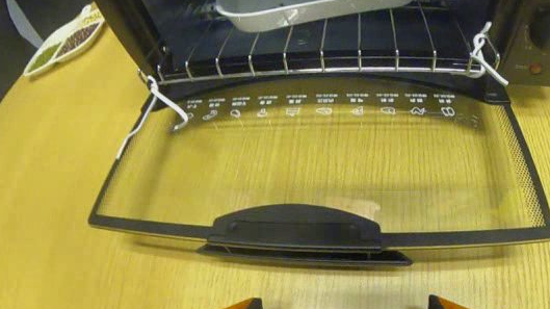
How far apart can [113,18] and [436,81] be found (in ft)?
0.737

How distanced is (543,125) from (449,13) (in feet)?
0.407

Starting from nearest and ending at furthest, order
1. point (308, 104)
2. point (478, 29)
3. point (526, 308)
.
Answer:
point (526, 308)
point (478, 29)
point (308, 104)

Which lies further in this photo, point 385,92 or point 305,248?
point 385,92

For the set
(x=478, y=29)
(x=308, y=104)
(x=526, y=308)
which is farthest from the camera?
(x=308, y=104)

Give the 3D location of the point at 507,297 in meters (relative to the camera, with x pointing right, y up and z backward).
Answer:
(0.118, -0.088, -0.129)

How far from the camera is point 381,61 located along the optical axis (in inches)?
7.65

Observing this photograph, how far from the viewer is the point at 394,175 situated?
0.187 m

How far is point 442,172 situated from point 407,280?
0.250ft

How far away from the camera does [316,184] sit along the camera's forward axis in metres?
0.196

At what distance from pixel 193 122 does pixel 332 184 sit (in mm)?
123

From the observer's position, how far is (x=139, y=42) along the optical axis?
0.686 feet

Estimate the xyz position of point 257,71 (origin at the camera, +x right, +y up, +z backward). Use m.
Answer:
(-0.013, 0.063, -0.217)

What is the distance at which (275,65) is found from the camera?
210 millimetres

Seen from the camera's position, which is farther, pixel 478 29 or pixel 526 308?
pixel 478 29

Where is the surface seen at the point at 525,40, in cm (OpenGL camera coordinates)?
(15.5, 9.0, -15.9)

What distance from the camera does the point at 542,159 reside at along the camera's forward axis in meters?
0.169

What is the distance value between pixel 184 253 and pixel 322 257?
0.088 meters

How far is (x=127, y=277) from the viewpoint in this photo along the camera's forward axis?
19.1 cm

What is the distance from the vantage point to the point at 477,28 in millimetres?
173

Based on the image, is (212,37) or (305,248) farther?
(212,37)

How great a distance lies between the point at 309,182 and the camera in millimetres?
198

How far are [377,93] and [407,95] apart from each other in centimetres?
2.1
